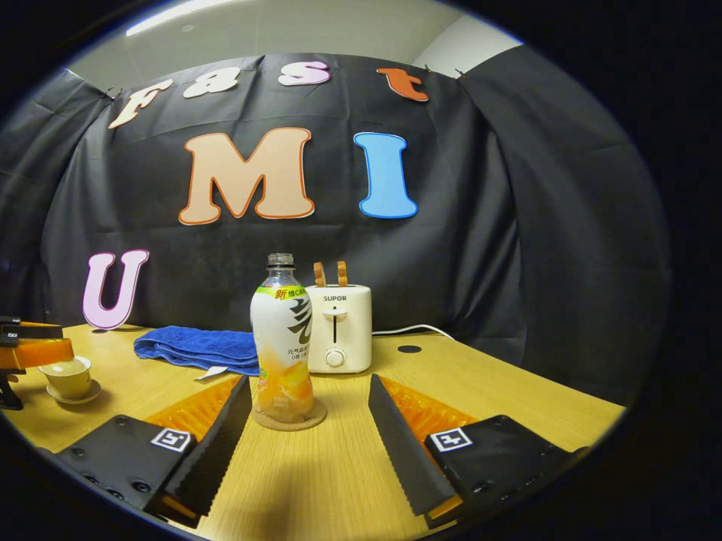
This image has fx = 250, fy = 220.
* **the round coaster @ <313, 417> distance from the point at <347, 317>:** 7.3 inches.
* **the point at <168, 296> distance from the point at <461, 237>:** 33.2 inches.
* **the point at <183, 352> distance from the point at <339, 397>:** 11.4 inches.
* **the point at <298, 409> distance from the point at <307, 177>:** 23.6 inches.
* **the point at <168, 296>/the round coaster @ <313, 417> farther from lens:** The point at <168, 296>.
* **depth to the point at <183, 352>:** 12.5 inches.
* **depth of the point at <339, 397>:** 11.4 inches.
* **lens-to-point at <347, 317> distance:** 14.8 inches.
